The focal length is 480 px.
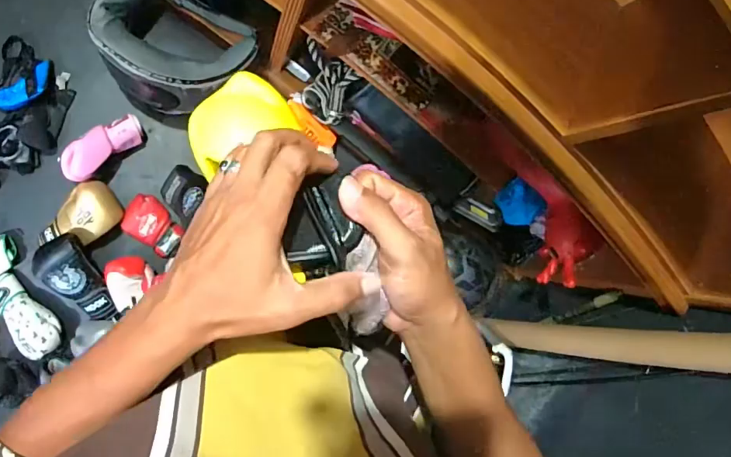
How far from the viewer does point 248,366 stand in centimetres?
34.8

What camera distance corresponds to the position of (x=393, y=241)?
31.0 cm

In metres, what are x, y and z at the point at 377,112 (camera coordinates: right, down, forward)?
(0.037, -0.309, 1.252)

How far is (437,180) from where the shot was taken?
4.448 ft

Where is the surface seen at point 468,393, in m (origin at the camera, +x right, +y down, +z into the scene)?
(0.083, 0.127, 0.350)

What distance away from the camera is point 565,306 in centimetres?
119.1

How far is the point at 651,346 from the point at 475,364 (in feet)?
2.651

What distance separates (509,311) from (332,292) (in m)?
1.388

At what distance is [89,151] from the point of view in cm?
111.4

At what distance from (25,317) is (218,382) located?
117.3 centimetres

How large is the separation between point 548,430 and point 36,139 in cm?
159.2

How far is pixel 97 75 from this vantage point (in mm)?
1265

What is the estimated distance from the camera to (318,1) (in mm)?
975

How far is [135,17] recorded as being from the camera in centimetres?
114.2

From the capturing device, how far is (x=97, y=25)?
3.174 ft

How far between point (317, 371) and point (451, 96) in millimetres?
773

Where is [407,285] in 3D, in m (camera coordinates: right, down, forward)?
(0.029, 0.038, 0.321)
